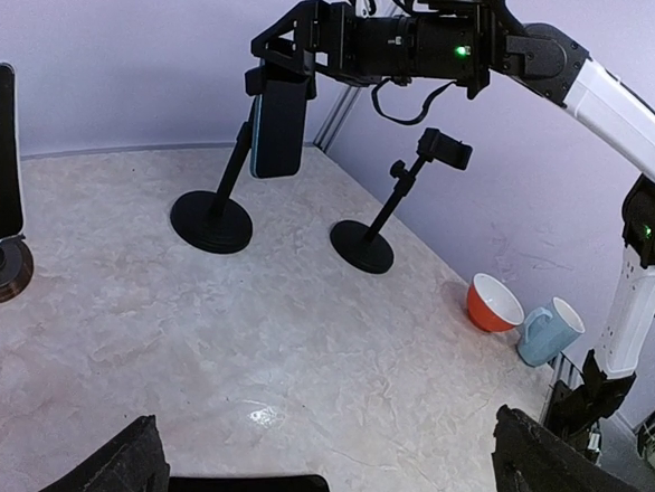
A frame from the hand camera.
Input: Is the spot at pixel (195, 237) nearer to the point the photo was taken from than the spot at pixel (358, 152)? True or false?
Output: True
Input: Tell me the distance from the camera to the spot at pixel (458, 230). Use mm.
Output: 811
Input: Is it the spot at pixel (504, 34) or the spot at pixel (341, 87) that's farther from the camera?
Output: spot at pixel (341, 87)
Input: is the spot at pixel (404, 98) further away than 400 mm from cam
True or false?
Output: True
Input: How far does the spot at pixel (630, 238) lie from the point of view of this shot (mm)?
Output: 378
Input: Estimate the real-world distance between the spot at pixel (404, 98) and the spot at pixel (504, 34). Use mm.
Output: 590
